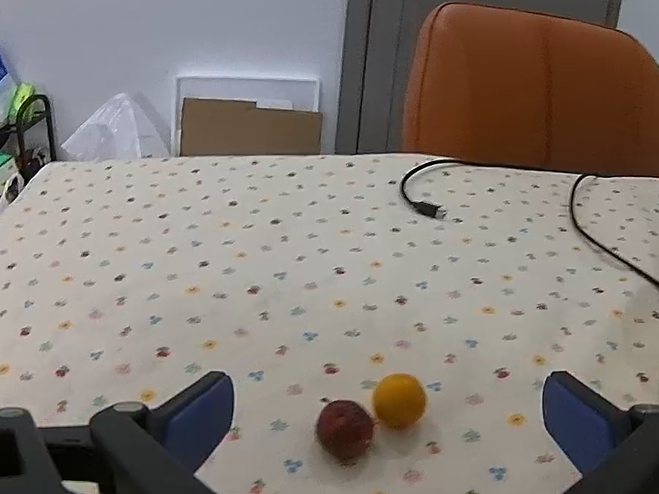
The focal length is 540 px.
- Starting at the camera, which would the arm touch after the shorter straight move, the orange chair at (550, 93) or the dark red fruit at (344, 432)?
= the dark red fruit
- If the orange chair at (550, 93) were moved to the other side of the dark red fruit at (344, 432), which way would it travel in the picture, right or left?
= left
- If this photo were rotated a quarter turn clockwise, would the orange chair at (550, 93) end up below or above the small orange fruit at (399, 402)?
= below
